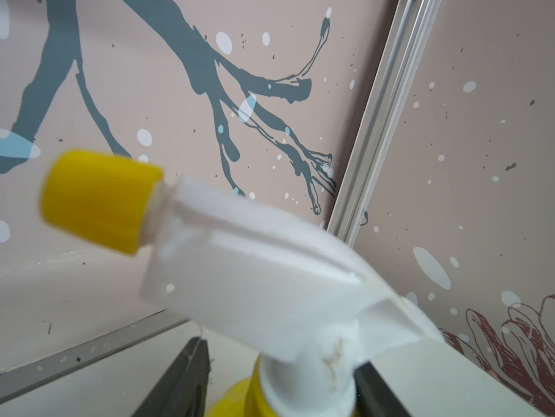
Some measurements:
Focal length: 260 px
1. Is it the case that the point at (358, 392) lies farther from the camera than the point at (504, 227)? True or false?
false
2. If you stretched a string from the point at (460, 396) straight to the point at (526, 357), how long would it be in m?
0.149 meters
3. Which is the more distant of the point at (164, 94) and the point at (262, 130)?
the point at (262, 130)
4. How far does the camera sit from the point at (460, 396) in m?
0.254 meters
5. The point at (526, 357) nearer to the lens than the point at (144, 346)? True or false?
false
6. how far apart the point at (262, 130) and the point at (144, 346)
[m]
0.244 meters
